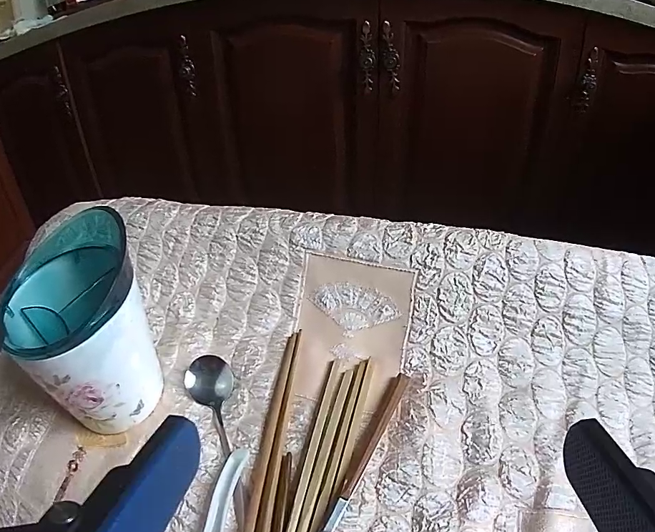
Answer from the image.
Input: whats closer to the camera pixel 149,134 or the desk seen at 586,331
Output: The desk seen at 586,331.
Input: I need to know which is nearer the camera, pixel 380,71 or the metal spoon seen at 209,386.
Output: The metal spoon seen at 209,386.
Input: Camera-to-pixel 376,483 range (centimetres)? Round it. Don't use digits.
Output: Twenty-seven centimetres.
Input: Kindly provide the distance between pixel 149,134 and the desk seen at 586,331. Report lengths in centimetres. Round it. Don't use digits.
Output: One hundred five centimetres.
